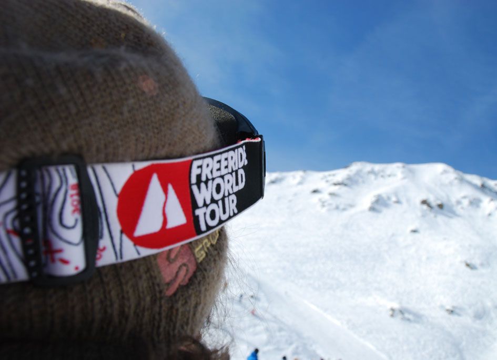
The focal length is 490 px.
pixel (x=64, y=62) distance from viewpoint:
19.3 cm
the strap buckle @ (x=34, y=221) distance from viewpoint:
18.3 cm
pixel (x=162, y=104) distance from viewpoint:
21.9 cm
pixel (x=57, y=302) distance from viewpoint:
19.3 cm
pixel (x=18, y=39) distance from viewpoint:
19.5 cm
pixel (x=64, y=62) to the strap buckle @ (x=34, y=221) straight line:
6.4 cm
